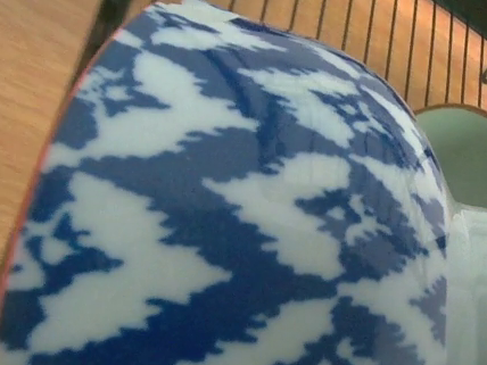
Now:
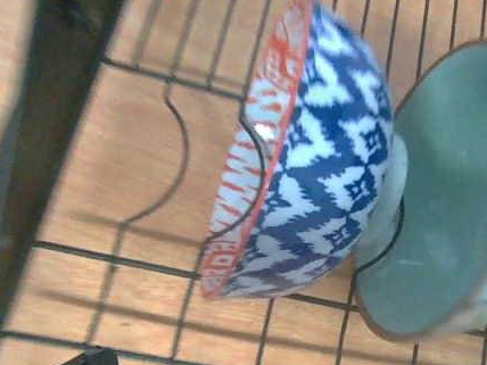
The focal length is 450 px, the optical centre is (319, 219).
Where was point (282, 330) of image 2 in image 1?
hidden
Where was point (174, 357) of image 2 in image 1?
hidden
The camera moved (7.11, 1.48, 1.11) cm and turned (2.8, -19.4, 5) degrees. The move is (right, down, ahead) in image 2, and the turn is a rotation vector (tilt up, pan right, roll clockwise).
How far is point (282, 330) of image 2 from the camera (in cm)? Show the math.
In image 1: hidden, so can't triangulate
Depth by eye ≈ 21.6 cm
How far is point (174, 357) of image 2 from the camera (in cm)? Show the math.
In image 1: hidden, so can't triangulate
Depth by eye ≈ 20.4 cm
